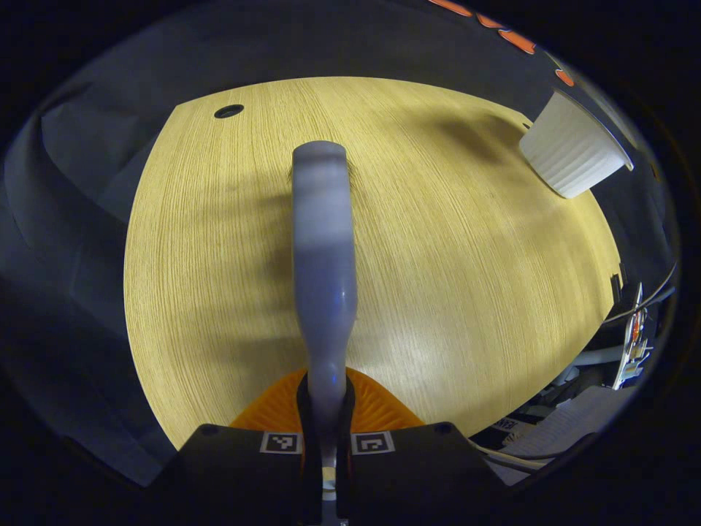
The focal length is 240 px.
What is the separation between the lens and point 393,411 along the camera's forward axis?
8.4cm

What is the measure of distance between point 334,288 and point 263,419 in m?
0.076

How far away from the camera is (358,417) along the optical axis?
80 millimetres

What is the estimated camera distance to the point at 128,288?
0.180 m

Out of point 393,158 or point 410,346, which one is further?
point 393,158

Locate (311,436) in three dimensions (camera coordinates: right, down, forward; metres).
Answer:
(-0.013, 0.079, 0.067)

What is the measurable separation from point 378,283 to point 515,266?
0.583ft

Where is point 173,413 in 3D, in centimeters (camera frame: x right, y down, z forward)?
(-18.4, 18.7, 13.9)

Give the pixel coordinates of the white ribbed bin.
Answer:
(573,156)

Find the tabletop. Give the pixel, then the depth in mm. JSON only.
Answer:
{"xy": [458, 292], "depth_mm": 213}

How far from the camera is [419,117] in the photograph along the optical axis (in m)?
0.310

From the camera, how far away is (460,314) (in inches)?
8.07

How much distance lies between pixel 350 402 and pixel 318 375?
2.3cm

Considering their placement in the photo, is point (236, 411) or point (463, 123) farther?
point (463, 123)

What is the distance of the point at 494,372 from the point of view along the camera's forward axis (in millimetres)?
184

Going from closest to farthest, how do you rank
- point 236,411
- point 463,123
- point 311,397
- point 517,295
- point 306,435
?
point 306,435 → point 311,397 → point 236,411 → point 517,295 → point 463,123

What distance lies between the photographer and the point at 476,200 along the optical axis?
255mm

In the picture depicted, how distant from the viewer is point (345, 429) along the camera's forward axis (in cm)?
7.0

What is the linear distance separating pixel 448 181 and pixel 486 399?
0.292 m

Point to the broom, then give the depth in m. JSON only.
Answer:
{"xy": [323, 256], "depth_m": 0.107}
